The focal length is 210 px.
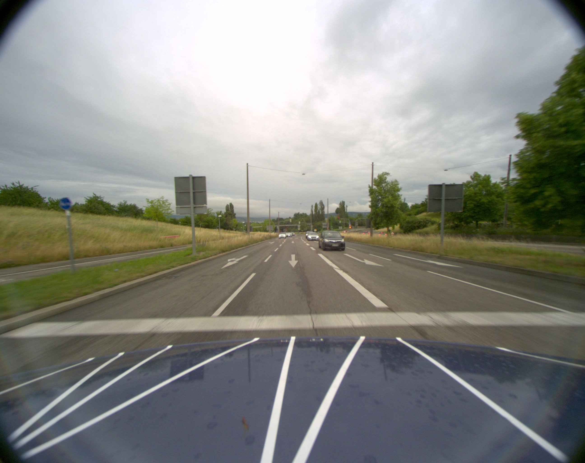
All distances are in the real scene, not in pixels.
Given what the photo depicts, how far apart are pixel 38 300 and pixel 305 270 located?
25.3ft

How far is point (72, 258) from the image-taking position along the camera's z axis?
429 inches

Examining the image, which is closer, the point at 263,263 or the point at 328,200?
the point at 263,263

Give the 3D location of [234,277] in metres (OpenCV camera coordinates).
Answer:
(-2.22, 1.61, 7.69)

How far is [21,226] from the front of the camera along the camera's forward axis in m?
12.5

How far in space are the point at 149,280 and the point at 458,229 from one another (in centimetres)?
4872

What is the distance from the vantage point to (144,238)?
19025 millimetres

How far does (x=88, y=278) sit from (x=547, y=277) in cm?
1559

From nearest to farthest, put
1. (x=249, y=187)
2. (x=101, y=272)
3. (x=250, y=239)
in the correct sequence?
(x=101, y=272), (x=250, y=239), (x=249, y=187)

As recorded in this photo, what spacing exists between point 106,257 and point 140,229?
42.2 ft

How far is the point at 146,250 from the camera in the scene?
53.4 feet

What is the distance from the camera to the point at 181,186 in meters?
12.7

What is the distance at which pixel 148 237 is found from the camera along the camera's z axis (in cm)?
1958

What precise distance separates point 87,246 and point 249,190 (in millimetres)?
21137

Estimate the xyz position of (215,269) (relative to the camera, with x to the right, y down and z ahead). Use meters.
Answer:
(-3.60, 1.63, 9.48)

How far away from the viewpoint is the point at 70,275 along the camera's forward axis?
286 inches

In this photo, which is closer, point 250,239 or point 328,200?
point 250,239

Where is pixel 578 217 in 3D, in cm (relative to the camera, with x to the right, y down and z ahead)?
(1079, -60, 779)

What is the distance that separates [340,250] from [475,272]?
932 centimetres

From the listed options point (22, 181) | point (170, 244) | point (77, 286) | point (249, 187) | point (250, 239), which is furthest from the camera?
point (22, 181)

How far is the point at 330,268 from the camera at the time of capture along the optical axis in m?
9.24

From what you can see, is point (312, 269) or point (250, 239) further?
point (250, 239)

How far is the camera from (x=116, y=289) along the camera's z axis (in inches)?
232
